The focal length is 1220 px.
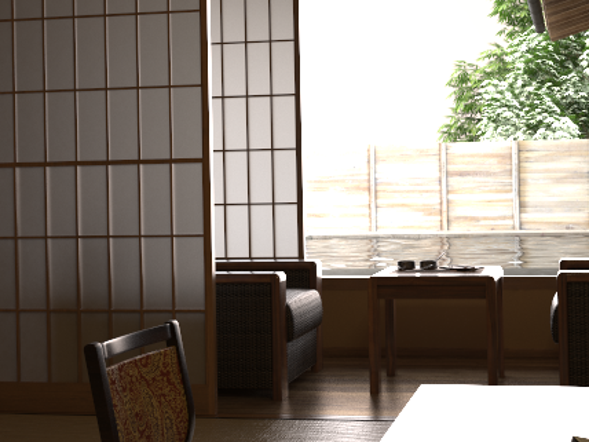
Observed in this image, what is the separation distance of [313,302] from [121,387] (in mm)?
2672

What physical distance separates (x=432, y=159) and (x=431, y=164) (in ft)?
0.19

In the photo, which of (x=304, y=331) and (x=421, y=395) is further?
(x=304, y=331)

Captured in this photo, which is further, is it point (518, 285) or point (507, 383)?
point (518, 285)

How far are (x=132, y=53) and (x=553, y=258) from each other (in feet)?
11.6

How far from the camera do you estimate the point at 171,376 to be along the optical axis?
321 centimetres

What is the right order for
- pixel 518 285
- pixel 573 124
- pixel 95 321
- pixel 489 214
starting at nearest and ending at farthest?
pixel 518 285 → pixel 95 321 → pixel 489 214 → pixel 573 124

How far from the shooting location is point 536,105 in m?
16.1

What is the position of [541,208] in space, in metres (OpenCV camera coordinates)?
(2.46, -0.12, 12.11)

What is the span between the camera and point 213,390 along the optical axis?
481 centimetres

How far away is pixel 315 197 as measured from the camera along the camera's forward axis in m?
12.6

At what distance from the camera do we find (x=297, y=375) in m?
5.41

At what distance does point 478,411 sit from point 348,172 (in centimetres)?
967

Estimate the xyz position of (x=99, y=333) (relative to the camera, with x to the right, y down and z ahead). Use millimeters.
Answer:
(-1255, 725, 7939)

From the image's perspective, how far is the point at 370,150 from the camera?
1245cm

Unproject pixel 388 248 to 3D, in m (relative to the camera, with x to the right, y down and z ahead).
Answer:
(0.77, 0.22, 9.97)

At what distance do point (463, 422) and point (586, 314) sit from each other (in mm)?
2159

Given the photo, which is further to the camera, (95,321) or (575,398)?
(95,321)

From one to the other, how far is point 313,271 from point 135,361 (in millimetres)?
2781

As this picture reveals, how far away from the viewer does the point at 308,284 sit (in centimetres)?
582

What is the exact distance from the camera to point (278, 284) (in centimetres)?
508

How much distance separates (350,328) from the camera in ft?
20.9

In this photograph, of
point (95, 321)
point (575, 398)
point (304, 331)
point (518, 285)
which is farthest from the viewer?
point (95, 321)
